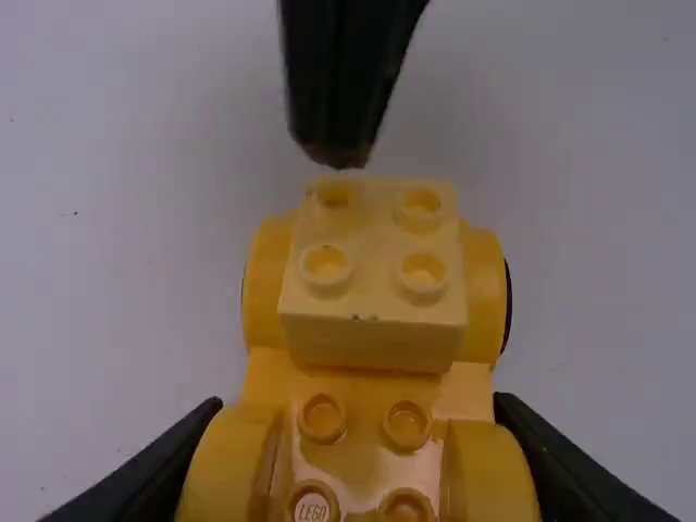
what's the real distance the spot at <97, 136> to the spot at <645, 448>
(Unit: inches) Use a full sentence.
The spot at <97, 136> and the spot at <645, 448> are 7.7 inches apart.
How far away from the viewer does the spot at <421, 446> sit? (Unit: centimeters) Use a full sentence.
The range from the camera to the spot at <421, 446> is 8.0 centimeters.
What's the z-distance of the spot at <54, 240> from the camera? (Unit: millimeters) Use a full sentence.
Along the camera's viewing axis, the spot at <54, 240> is 130 millimeters out.
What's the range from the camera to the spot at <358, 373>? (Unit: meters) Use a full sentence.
In camera coordinates, the spot at <358, 373> has a depth of 0.086 meters.
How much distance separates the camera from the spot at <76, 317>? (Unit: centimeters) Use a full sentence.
Seen from the camera, the spot at <76, 317> lies at a depth of 11.5 centimeters.
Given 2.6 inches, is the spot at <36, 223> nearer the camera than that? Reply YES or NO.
NO
